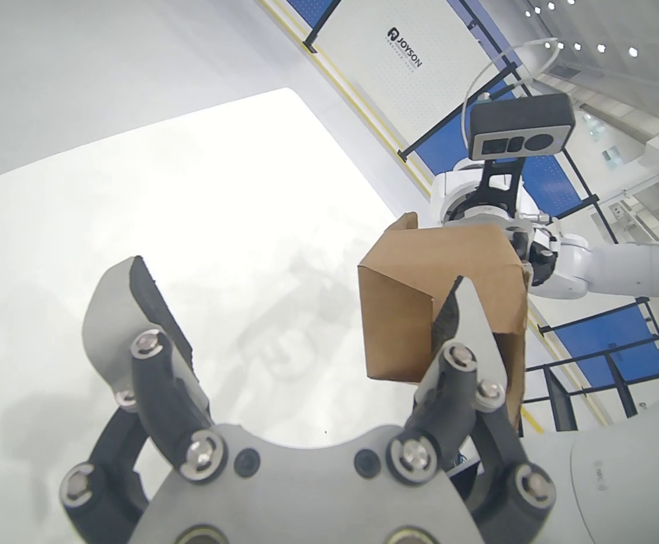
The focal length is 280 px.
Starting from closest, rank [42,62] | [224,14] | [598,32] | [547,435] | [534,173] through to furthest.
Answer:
[547,435] < [42,62] < [224,14] < [534,173] < [598,32]

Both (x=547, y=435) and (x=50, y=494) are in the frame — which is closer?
(x=50, y=494)

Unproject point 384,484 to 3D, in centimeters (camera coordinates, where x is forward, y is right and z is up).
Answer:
(5.5, 1.1, -4.2)

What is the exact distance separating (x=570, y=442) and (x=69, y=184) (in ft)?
2.428

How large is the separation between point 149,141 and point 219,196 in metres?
0.102

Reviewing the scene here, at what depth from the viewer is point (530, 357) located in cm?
283.2

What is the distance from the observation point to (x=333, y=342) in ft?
1.318

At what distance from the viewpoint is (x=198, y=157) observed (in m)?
0.359

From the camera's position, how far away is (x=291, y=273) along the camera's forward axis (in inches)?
15.61

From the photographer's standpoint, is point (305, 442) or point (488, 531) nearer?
point (488, 531)

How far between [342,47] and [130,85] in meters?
2.195

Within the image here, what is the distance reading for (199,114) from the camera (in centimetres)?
39.0

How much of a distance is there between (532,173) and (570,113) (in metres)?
3.128

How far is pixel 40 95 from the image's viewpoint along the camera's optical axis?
790mm

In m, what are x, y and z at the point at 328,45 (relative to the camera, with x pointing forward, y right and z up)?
(2.554, -0.008, 2.158)

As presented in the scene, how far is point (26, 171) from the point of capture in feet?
0.692

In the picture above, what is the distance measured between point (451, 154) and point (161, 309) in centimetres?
320.8

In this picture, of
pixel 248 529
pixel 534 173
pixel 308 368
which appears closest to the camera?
pixel 248 529

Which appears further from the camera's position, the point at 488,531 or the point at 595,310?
the point at 595,310

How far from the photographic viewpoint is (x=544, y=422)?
7.846ft

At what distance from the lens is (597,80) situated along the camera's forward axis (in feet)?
12.696

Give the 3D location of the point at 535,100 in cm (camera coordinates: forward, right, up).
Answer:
(19.8, 14.9, 12.3)

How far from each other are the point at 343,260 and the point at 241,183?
0.699ft
